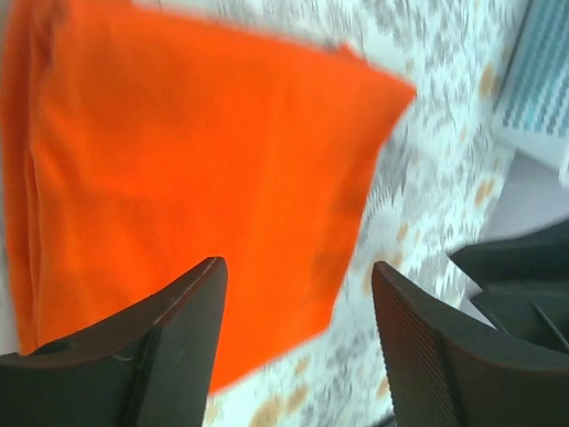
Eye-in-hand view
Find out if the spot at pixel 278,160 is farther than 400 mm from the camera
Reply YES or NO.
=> NO
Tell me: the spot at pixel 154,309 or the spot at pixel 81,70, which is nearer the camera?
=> the spot at pixel 154,309
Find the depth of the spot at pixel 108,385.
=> 62 mm
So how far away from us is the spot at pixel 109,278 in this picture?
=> 170 mm
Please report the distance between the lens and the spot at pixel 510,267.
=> 251 mm
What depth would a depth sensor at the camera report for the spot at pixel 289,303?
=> 288 mm
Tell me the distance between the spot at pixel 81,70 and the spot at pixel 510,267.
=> 242 mm
